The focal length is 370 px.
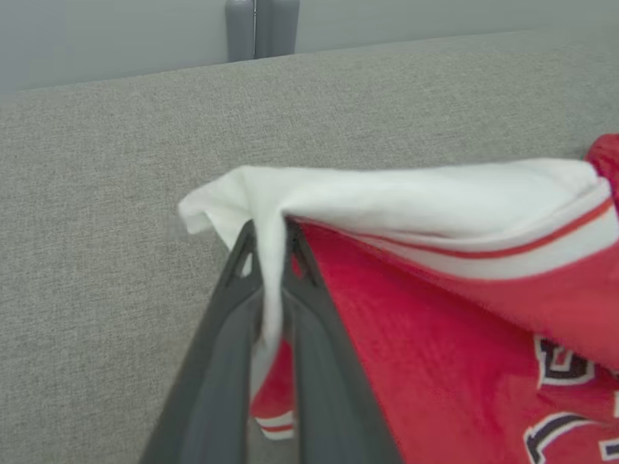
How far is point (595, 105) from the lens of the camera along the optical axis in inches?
11.37

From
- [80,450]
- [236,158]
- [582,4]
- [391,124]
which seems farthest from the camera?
[582,4]

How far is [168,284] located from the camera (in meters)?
0.177

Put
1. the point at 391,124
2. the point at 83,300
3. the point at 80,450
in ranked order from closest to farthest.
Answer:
the point at 80,450, the point at 83,300, the point at 391,124

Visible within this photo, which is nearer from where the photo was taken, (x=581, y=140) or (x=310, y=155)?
(x=310, y=155)

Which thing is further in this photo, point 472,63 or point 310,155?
point 472,63

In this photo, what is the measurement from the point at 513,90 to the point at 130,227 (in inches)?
11.06

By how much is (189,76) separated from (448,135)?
17.9 centimetres

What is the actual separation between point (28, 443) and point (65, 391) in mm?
23

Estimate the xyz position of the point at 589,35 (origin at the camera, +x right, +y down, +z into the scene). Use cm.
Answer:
(24.9, -17.6, 34.7)

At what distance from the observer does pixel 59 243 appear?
0.578ft

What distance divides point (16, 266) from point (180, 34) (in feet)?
1.478

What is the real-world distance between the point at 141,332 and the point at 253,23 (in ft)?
1.635

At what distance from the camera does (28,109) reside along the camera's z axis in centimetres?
21.6

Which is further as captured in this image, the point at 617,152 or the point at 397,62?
the point at 397,62

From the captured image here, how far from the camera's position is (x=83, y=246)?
178 mm

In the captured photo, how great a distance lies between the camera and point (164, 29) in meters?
0.483

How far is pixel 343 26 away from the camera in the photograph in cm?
57.5

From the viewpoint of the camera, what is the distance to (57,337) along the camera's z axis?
0.519ft

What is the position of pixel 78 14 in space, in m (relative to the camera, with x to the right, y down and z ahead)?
(-0.296, -0.280, 0.424)

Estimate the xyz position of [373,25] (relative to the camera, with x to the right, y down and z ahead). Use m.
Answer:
(0.101, -0.330, 0.592)

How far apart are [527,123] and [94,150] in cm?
28.3

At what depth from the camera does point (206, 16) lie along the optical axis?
0.488 metres
